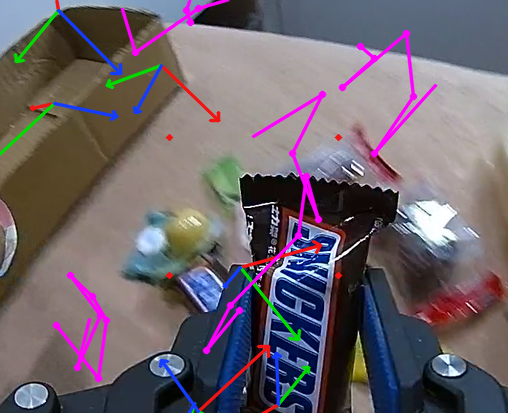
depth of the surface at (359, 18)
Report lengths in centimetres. 77.5 cm
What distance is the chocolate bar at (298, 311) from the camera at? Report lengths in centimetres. 11.0 cm
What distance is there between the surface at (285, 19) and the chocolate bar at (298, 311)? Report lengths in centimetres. 87.6 cm
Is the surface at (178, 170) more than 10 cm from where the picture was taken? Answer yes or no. yes
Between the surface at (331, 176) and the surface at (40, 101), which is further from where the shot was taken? the surface at (40, 101)
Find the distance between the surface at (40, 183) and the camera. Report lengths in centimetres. 26.9 cm
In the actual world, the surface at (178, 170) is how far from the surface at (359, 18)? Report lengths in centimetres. 62.5 cm
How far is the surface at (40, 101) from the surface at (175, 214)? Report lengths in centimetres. 24.0 cm
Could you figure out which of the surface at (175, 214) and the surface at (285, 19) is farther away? the surface at (285, 19)
